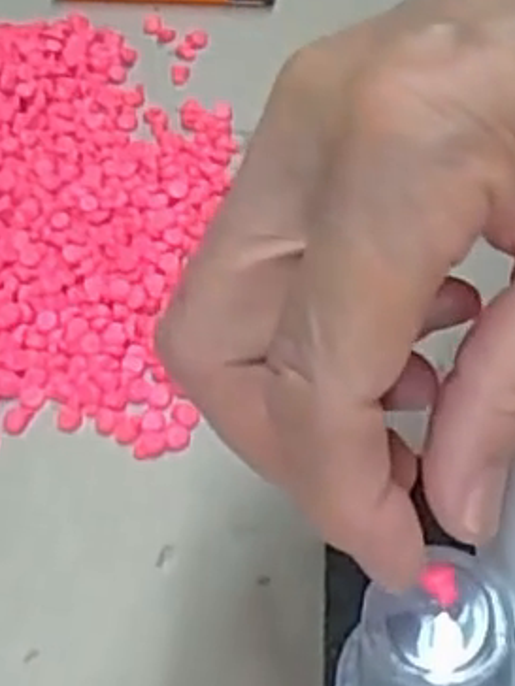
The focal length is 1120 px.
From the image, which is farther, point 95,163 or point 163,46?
point 163,46

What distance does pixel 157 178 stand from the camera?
33.7 cm

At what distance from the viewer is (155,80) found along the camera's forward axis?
0.379 meters

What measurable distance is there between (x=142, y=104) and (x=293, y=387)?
0.739ft

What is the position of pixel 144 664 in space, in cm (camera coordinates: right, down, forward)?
(-2.4, 7.0, 25.7)

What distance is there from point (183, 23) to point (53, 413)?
0.537ft

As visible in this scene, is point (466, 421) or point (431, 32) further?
point (466, 421)

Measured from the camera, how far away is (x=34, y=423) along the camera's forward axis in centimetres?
29.8

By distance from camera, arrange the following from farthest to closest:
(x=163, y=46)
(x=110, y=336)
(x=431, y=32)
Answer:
(x=163, y=46), (x=110, y=336), (x=431, y=32)

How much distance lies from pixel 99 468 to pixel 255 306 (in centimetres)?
11.9

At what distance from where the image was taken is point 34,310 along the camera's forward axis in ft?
1.027

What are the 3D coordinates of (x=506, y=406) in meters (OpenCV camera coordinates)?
(0.042, 0.011, 0.188)

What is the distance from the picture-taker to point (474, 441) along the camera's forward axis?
191mm

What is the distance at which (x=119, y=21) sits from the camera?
397mm

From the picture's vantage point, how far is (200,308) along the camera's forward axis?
0.183 m

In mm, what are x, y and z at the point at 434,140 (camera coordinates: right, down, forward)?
(26, -29, 159)

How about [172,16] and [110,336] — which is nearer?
[110,336]

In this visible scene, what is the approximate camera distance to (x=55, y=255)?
0.321 m

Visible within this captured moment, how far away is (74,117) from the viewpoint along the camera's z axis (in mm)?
363

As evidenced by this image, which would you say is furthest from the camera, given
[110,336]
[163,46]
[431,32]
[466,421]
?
[163,46]

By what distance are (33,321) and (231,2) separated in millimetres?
151

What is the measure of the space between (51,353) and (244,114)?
0.352ft
